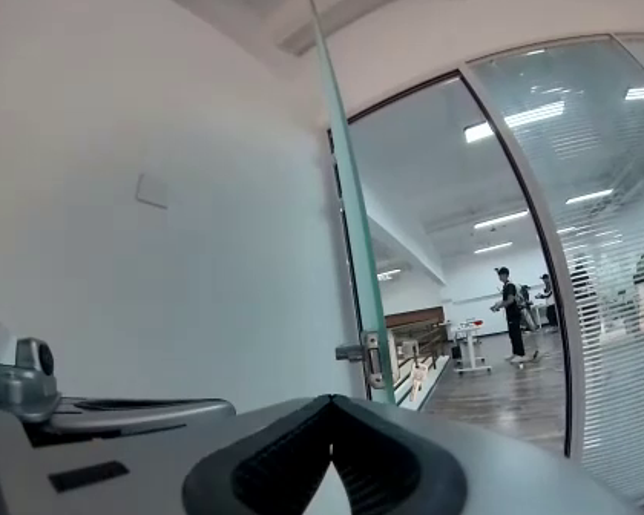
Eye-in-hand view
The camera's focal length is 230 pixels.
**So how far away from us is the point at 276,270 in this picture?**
834 millimetres

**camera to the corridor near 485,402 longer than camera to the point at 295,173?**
Yes

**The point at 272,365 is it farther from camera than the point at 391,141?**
No

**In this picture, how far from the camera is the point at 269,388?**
655 millimetres

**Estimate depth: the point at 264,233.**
829 millimetres

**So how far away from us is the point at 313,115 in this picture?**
1467 millimetres

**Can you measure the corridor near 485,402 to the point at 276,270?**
2577 millimetres

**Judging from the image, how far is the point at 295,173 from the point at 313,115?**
681 millimetres

